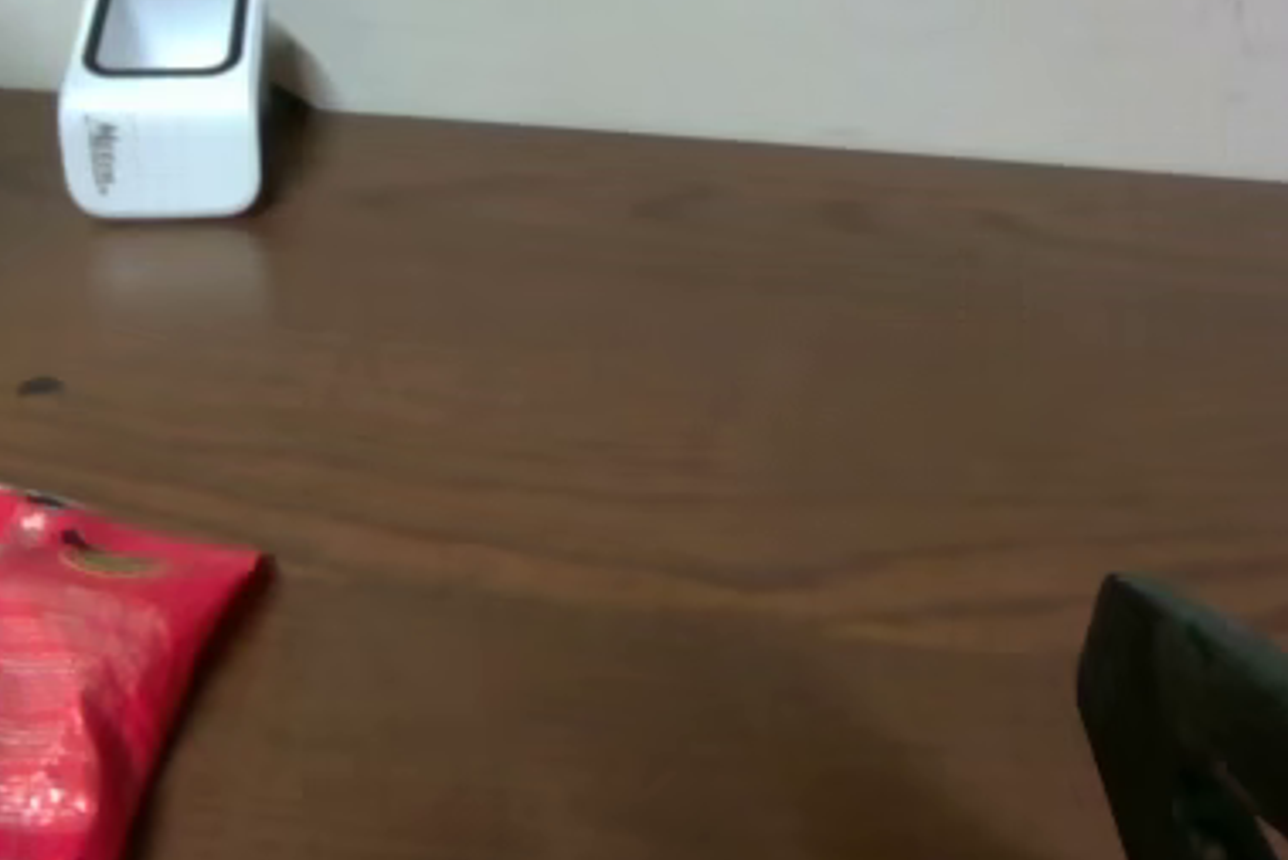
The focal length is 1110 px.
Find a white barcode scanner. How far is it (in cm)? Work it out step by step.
Location: (161, 93)
Edges: (62, 91), (263, 91)
Apparent size = 263 − 62 = 201 px
Physical size ≈ 8.6 cm
Distance = focal length × physical size / apparent size = 1110 × 8.6 / 201 = 47.5 cm
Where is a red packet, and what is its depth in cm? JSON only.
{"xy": [93, 596], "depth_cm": 27.1}
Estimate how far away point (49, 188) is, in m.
0.533
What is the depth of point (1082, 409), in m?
0.398
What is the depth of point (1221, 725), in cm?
7.8
